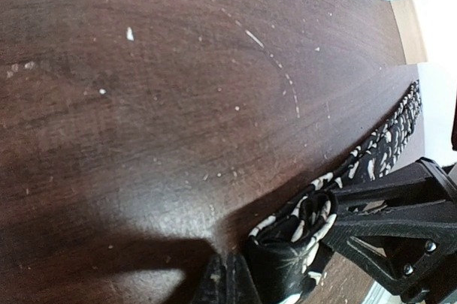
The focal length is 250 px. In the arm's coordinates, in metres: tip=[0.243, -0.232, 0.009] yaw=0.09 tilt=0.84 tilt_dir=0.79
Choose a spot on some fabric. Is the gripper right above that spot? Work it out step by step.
Fabric: at (287, 257)
Going straight down, the gripper lands at: (219, 260)
Error right in the image ≈ 0.016 m
Error up in the image ≈ 0.004 m
Image right, in the arm's axes = (cos(yaw), sin(yaw)) = (cos(0.09), sin(0.09)) = (0.996, 0.090)
Image up, in the arm's axes = (-sin(yaw), cos(yaw)) = (-0.090, 0.996)
Move = error right · image right + error up · image up = 0.016 · (0.996, 0.090) + 0.004 · (-0.090, 0.996) = (0.016, 0.005) m
Goal = tip + move = (0.243, -0.232) + (0.016, 0.005) = (0.259, -0.227) m
Distance to move = √(0.016² + 0.005²) = 0.017 m
Lined up (within 0.02 m)? 0.017 < 0.02, so yes
